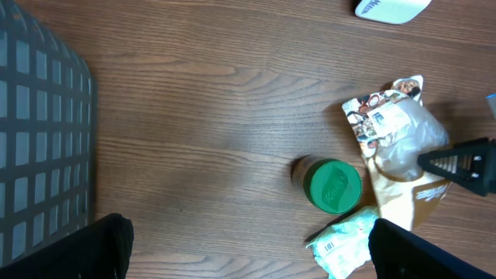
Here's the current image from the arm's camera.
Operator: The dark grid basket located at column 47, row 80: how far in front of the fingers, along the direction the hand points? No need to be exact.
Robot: 6 inches
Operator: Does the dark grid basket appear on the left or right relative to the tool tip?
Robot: Left
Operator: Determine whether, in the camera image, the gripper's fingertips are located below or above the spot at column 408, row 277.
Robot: Above
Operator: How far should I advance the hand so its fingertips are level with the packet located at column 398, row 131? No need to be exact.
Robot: 10 inches
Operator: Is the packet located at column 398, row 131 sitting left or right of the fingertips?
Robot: Right
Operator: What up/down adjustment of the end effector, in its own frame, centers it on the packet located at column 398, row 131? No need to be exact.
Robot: Down: 3 inches
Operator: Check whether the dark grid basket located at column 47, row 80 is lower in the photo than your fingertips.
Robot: No
